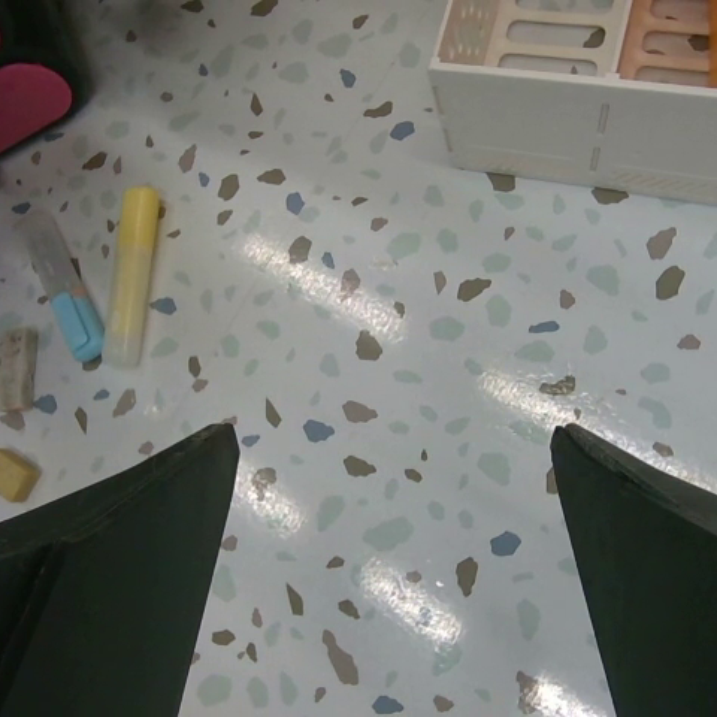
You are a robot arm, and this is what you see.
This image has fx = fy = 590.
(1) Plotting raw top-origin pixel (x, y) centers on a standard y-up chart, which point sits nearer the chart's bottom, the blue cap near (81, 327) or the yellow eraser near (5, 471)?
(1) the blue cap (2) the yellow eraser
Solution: (1)
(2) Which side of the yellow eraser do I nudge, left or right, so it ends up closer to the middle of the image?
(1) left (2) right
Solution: (1)
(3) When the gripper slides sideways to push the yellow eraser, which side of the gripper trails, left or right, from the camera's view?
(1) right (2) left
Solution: (1)
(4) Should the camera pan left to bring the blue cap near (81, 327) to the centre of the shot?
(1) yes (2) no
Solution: (1)
